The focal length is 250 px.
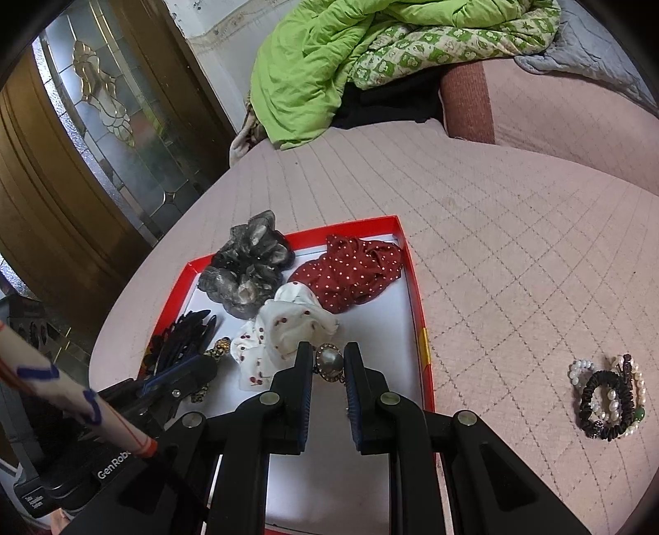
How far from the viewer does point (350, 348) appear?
0.376ft

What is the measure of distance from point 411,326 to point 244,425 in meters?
0.147

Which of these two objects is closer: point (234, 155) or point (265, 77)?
point (265, 77)

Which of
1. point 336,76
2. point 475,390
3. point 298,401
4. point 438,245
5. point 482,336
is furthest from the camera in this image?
point 336,76

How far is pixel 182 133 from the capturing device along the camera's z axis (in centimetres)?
73.8

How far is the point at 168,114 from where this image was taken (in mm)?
656

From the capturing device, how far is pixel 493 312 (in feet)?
0.560

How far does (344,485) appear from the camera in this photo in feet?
0.397

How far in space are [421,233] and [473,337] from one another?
0.126 m

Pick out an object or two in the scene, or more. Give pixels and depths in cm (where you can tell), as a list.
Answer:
- grey scrunchie [247, 268]: 22.2 cm
- green blanket [330, 62]
- pearl brooch [328, 360]: 12.2 cm
- red-rimmed white tray [412, 289]: 18.3 cm
- red dotted scrunchie [350, 272]: 18.4 cm
- glass door [103, 124]

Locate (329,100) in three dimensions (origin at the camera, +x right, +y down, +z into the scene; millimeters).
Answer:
(10, -421, 467)

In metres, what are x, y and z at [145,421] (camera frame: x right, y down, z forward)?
(-0.088, 0.067, 0.086)

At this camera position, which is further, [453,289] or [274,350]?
[453,289]

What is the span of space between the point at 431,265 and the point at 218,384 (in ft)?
0.716

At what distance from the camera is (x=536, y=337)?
143 millimetres

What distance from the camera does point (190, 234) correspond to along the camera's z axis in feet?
1.416

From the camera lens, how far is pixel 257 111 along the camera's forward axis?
0.528 m

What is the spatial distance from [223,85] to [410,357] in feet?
3.877
